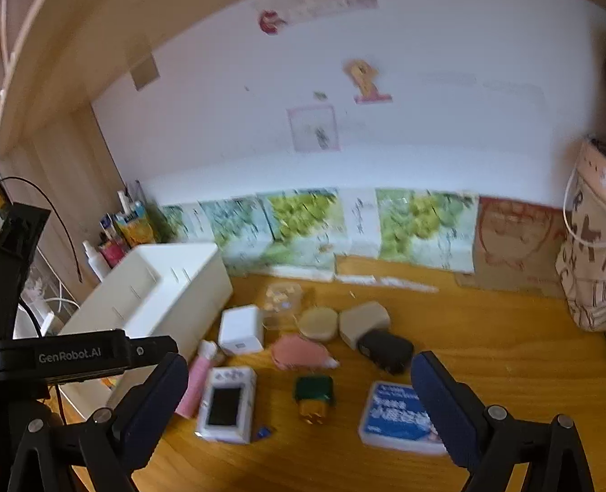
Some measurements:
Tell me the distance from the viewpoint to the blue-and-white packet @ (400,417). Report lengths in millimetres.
about 199 mm
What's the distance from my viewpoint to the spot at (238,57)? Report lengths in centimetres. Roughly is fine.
about 35 cm
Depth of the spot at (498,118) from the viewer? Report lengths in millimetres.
about 268 mm
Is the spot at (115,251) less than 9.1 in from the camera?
no
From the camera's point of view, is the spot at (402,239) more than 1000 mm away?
no
